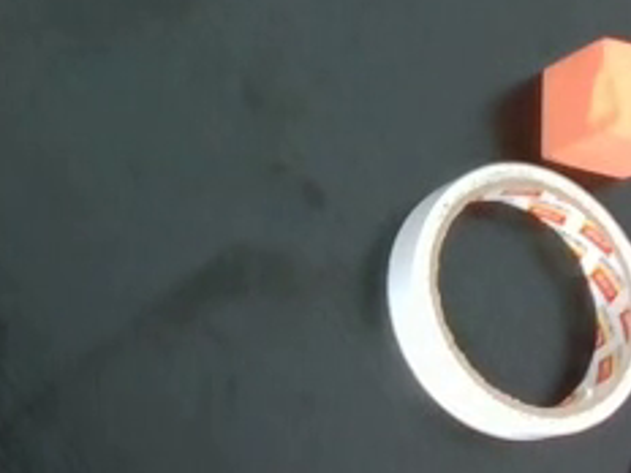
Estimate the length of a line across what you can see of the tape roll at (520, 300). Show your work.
True span ≈ 9.2 cm
Opposite edges: (485, 166), (552, 435)
Span in the image = √((552 - 485)² + (435 - 166)²) = 277 px
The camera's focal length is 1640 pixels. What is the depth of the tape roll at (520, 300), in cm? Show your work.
Distance from the camera = focal length · true span / span in the image = 1640 · 9.2 / 277 = 54.5 cm
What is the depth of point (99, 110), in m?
0.536
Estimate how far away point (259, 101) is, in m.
0.560
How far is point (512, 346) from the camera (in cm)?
56.9
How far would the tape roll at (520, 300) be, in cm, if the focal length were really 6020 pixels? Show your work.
Distance from the camera = focal length · true span / span in the image = 6020 · 9.2 / 277 = 199.9 cm
